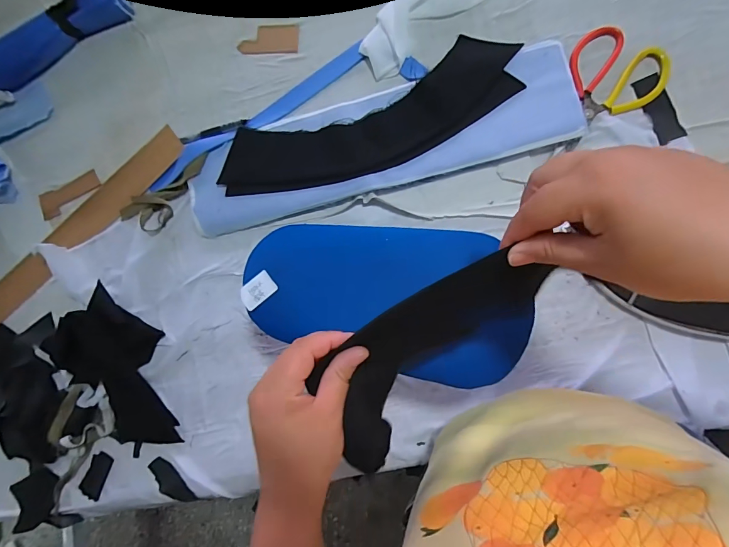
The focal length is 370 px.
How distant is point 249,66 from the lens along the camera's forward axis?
52.1 cm

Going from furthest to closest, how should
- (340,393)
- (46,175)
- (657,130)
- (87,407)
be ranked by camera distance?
(46,175) → (87,407) → (657,130) → (340,393)

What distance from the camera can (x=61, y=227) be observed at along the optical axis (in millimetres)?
542

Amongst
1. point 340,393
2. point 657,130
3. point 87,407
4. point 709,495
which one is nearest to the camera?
point 709,495

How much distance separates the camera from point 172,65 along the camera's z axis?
0.542 m

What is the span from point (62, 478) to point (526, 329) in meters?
0.624

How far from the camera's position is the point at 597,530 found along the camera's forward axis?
0.184 meters

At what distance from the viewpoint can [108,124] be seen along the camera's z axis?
1.758ft

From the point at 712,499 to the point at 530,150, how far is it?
0.374 metres

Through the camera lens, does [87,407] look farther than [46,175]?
No

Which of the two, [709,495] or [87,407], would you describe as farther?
[87,407]

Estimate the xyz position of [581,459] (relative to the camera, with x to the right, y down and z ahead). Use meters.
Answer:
(0.144, 0.124, 0.246)

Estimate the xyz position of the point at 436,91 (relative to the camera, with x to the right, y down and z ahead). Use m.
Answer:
(0.088, -0.223, 0.455)

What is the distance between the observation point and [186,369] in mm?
500

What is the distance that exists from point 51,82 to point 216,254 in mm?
390

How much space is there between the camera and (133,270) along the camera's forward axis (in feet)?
1.679

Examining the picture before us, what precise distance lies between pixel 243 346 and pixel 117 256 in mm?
224

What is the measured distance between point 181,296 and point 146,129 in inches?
9.81

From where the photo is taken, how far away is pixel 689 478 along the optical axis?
19.8cm

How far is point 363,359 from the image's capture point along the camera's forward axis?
0.890 ft

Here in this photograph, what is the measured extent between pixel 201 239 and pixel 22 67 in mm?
402

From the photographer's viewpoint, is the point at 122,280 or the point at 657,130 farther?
the point at 122,280

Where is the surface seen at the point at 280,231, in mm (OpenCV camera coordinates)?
(-83, -41, 365)
